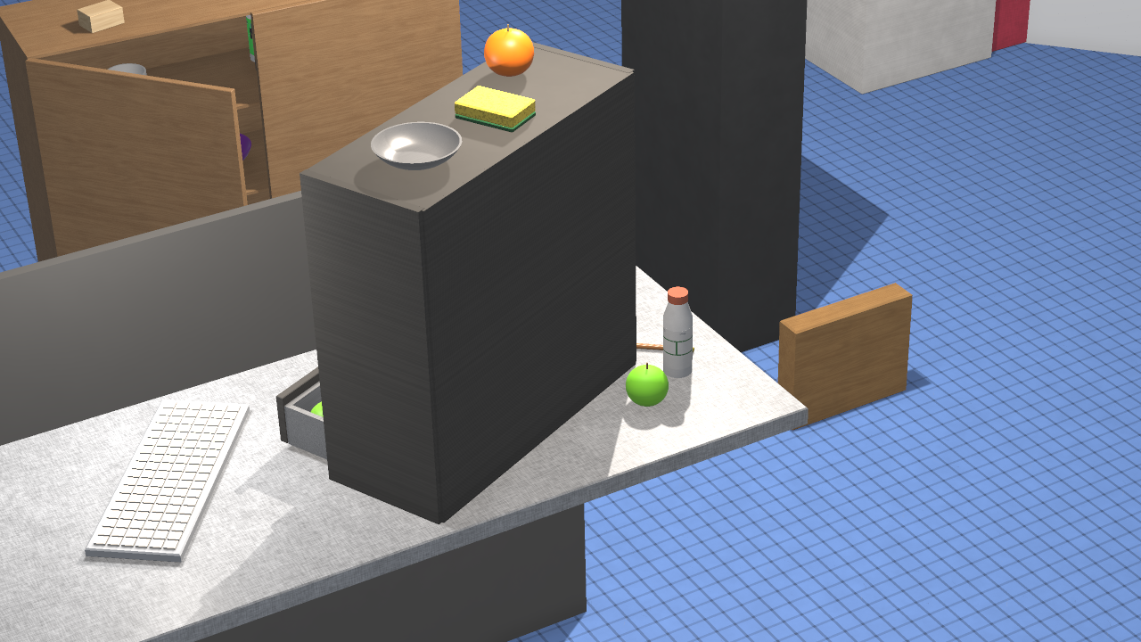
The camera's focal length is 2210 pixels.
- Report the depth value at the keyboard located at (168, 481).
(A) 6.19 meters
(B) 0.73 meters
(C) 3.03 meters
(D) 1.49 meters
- (C)
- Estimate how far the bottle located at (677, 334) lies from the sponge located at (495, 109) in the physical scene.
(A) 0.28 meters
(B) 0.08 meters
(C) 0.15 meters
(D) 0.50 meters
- (D)
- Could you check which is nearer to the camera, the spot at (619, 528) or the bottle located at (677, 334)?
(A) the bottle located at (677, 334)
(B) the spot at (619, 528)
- (A)
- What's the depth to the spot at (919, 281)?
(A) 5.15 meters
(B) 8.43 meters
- (A)
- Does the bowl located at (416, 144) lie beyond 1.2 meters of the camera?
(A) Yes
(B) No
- (A)
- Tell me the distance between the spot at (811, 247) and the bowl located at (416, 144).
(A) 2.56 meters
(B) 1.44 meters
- (A)
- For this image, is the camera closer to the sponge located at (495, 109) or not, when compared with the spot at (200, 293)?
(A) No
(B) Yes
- (B)
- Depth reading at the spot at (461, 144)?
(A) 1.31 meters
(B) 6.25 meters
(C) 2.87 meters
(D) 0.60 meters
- (C)
